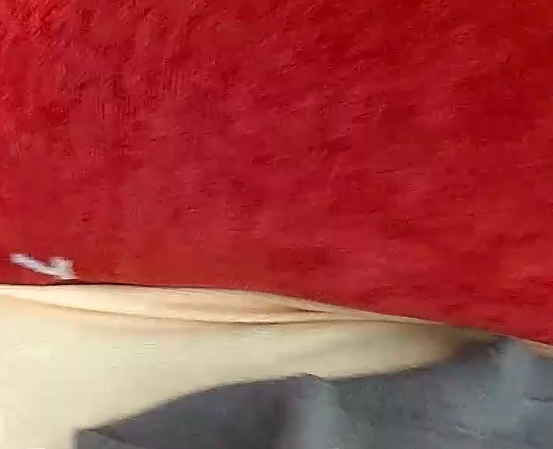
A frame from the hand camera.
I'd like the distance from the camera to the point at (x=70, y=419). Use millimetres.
Around 178mm.

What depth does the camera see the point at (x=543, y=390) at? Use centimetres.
Roughly 20.7cm.

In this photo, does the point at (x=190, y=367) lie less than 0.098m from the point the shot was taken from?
no

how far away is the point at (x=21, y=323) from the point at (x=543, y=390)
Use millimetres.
Somewhere around 268mm.

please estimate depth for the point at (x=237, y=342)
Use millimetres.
212mm from the camera.

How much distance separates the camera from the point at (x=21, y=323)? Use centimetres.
I'd say 20.0cm.

